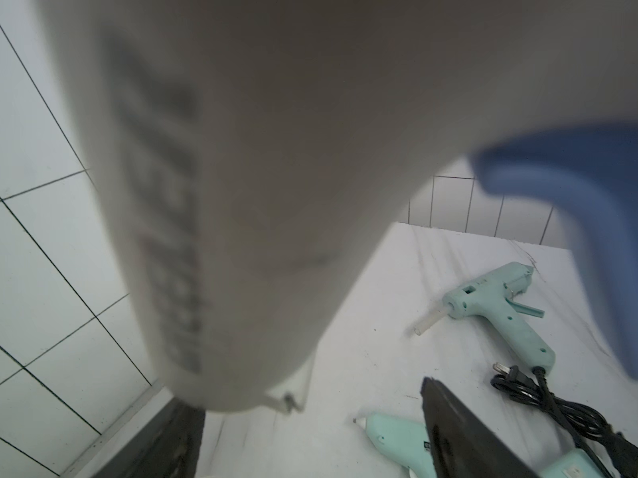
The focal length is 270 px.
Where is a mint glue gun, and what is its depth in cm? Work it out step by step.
Pixel: (397, 435)
Edges: (387, 457), (417, 421)
Span in pixels = sqrt((417 - 387)^2 + (457 - 421)^2) = 47 px
Real span ≈ 4.8 cm
Depth = focal length * real span / span in pixels = 270 * 4.8 / 47 = 27.6 cm
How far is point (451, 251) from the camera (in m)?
0.52
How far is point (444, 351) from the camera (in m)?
0.37
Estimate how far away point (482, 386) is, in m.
0.33
